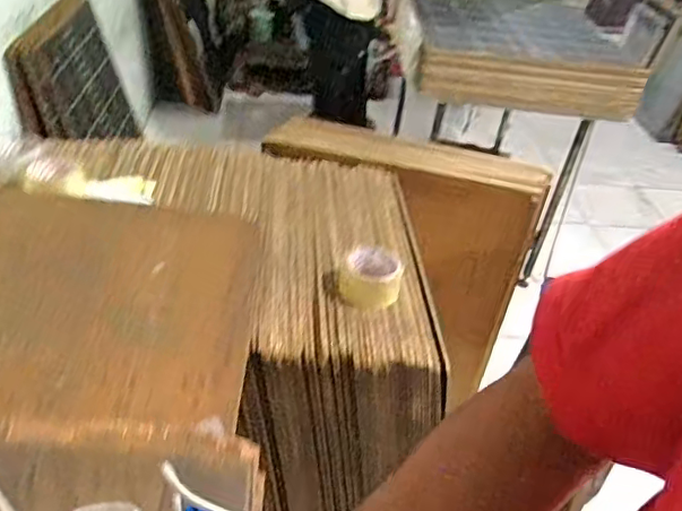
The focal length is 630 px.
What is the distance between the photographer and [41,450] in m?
0.684

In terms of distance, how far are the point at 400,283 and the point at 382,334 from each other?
0.375ft

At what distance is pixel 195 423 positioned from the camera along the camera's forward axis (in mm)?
753

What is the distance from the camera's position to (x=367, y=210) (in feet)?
3.898

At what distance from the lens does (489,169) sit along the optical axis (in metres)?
1.386

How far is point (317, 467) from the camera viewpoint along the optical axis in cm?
99.9

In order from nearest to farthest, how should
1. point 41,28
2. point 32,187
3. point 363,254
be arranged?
point 363,254 < point 32,187 < point 41,28

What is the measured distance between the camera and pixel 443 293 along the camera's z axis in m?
1.468

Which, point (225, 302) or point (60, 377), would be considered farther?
point (225, 302)

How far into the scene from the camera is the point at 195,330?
0.862 m

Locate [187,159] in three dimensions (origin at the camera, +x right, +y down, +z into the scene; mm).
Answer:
(-302, -179, 1280)

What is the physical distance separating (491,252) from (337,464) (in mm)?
634

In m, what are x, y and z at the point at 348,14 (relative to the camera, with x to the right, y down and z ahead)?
(0.026, -0.806, 2.284)

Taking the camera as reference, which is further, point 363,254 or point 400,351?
point 363,254

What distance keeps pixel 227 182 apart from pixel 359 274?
0.425 metres

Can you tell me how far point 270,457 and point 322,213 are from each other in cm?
43.2

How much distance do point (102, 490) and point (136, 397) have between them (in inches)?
5.10

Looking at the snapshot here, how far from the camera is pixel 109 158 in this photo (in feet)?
4.099

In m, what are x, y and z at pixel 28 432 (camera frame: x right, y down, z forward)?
(-0.352, 0.202, 0.697)

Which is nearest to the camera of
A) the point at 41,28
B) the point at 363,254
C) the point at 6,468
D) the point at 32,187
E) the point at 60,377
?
the point at 6,468

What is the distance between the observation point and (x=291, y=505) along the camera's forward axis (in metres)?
0.995

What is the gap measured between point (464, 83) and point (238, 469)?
4.448ft

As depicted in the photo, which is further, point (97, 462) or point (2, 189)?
point (2, 189)
